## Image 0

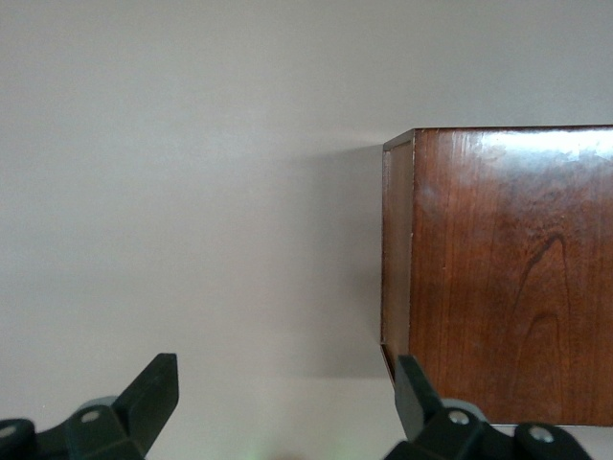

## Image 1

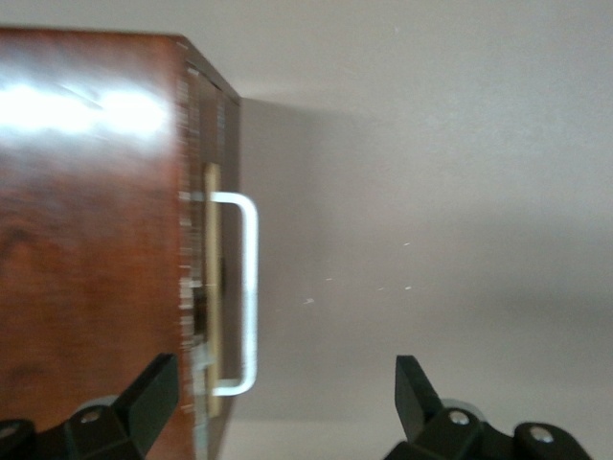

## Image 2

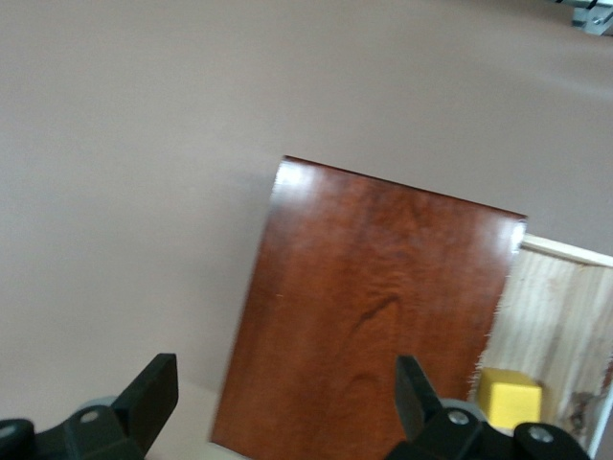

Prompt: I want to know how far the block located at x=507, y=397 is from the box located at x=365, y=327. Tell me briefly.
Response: Roughly 176mm in a straight line.

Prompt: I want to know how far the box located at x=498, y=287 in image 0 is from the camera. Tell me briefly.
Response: Around 410mm.

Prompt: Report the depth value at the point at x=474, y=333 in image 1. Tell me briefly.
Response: I'd estimate 470mm.

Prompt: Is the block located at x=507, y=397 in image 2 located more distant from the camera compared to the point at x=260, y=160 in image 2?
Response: No.

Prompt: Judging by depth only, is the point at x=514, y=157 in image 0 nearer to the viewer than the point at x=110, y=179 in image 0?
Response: Yes.

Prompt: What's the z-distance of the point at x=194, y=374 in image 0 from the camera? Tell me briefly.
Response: I'd say 672mm.

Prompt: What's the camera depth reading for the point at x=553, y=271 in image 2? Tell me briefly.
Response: 435mm.

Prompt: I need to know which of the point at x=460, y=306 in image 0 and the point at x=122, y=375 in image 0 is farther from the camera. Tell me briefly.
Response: I'd go with the point at x=122, y=375 in image 0.

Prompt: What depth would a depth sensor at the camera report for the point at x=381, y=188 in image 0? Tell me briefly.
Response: Estimated at 607mm.

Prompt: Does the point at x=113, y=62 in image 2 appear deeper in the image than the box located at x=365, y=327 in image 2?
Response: Yes.

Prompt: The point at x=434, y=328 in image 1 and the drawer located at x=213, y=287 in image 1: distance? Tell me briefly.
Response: Around 309mm, point to point.

